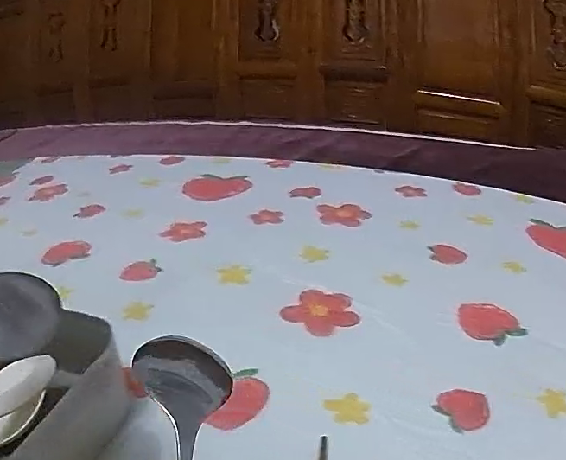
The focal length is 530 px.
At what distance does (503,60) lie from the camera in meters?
1.121

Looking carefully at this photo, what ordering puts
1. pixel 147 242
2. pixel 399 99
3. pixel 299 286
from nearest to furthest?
1. pixel 299 286
2. pixel 147 242
3. pixel 399 99

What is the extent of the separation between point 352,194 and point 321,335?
25.6 cm

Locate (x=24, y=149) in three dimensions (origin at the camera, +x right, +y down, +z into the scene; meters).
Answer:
(-0.695, -0.256, 1.353)

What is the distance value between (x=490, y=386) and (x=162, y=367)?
0.241 m

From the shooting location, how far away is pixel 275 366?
0.330m

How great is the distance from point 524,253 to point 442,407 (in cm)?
23.3

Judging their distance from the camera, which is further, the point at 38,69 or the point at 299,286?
the point at 38,69

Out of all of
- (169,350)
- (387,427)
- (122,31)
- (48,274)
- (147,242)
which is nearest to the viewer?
(169,350)

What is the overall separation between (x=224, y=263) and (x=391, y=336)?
164 mm

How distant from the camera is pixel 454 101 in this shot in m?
1.180

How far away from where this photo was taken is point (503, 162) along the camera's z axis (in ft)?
3.365

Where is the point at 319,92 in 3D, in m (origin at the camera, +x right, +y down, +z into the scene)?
(0.097, -0.341, 1.293)

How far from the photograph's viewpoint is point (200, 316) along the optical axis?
38.2 centimetres

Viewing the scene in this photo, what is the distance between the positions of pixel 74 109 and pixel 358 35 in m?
0.884

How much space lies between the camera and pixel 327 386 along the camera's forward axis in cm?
31.2

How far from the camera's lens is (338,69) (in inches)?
49.87

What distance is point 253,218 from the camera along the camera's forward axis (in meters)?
0.535

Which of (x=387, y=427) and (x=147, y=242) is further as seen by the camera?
(x=147, y=242)

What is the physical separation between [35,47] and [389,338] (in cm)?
164.4

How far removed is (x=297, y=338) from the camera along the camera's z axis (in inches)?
14.03

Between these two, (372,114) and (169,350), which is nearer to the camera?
(169,350)

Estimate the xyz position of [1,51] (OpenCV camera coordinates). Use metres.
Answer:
(-0.930, -0.688, 1.625)
